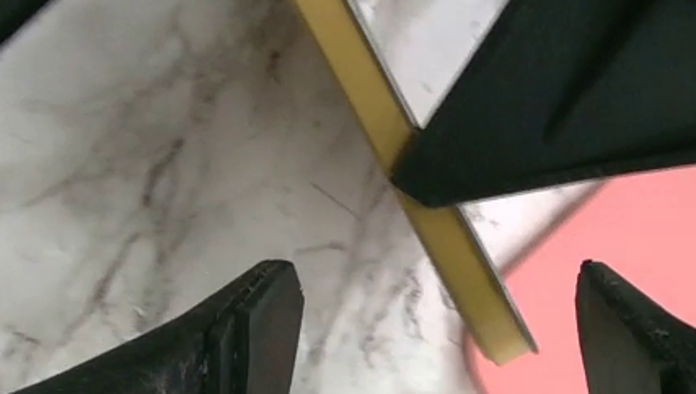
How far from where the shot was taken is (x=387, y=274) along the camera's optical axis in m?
0.348

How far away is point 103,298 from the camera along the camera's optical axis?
0.277 meters

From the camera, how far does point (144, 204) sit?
28.7 centimetres

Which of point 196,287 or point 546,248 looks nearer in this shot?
point 196,287

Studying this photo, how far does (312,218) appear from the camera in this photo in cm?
32.7

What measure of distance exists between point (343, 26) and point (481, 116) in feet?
0.125

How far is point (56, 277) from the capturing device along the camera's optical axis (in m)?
0.269

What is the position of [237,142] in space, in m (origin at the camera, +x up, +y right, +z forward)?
(0.023, -0.045, 0.310)

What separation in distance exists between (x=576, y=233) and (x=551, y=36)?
12.11 inches

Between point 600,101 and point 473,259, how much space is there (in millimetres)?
50

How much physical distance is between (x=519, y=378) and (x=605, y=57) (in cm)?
28.7

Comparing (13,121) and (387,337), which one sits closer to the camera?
(13,121)

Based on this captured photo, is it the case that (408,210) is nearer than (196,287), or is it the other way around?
(408,210)

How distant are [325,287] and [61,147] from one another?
0.404 ft

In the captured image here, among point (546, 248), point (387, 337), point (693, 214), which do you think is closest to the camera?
point (387, 337)

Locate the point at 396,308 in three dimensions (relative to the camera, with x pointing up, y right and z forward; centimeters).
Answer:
(-5.5, 2.5, 34.9)

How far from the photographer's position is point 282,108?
32.3 cm

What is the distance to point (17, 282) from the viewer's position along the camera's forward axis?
0.861ft

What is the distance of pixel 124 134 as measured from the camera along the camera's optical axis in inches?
11.21

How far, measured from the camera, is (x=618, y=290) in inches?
4.53

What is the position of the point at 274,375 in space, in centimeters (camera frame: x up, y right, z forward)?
(-3.2, -1.3, 13.2)

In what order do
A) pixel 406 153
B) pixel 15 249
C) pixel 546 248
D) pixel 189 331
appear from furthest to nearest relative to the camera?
pixel 546 248
pixel 15 249
pixel 406 153
pixel 189 331

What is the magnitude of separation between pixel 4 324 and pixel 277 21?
0.530 feet
